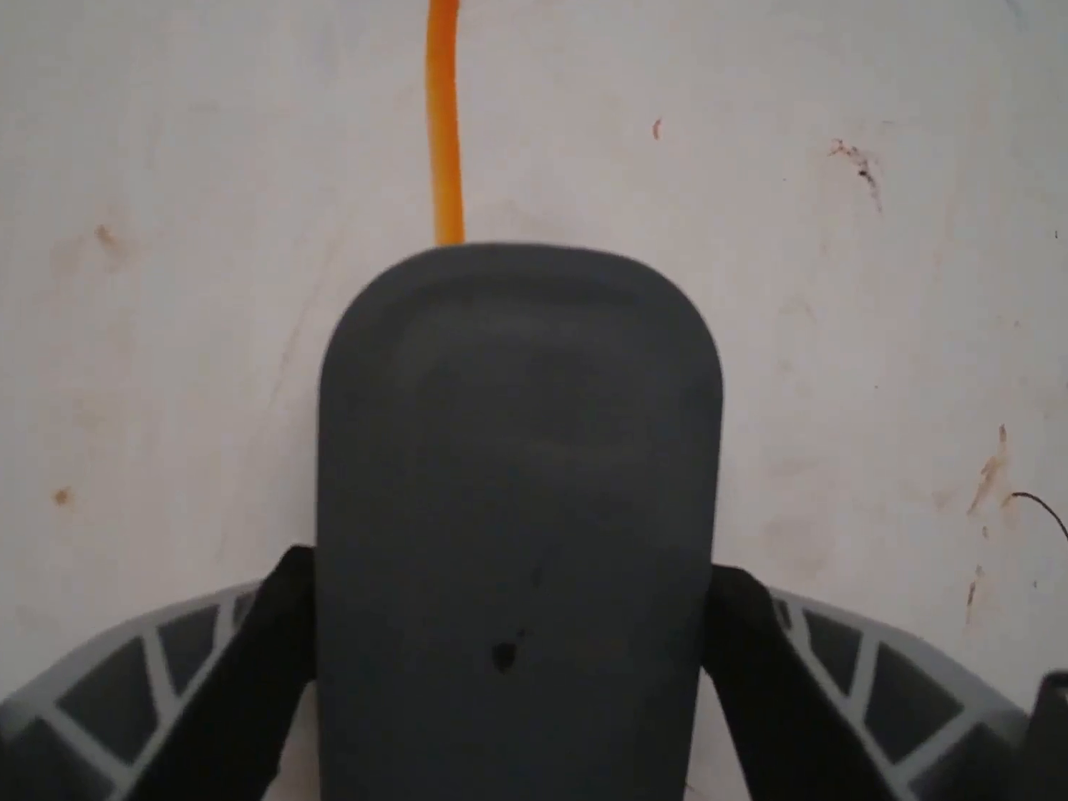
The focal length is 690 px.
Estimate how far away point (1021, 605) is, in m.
0.143
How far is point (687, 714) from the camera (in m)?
0.102
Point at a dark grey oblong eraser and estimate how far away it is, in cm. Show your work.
Pixel: (522, 401)
Endpoints: (316, 608), (701, 619)
Size in pixels = sqrt((701 - 316)^2 + (619 - 608)^2) = 385 px
Real size ≈ 5.4 cm
Distance = focal length * real size / size in pixels = 690 * 5.4 / 385 = 9.7 cm
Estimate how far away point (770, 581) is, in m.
0.131
